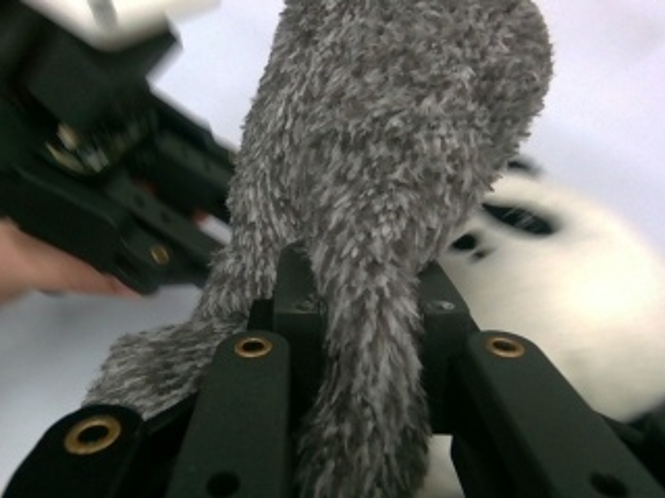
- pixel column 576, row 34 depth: 28.7 centimetres
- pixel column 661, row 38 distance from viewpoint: 27.3 centimetres
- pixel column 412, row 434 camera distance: 7.3 centimetres
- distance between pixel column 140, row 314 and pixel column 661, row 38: 35.1 centimetres
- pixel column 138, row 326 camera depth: 26.4 centimetres
